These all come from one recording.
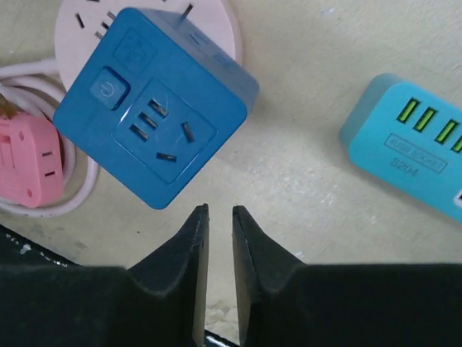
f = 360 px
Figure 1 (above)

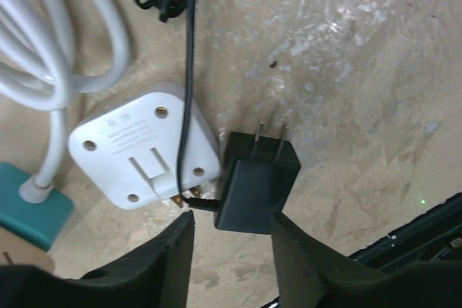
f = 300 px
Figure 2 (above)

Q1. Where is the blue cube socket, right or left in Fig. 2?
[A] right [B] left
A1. B

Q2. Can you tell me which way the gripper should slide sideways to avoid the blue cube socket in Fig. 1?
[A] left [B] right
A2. B

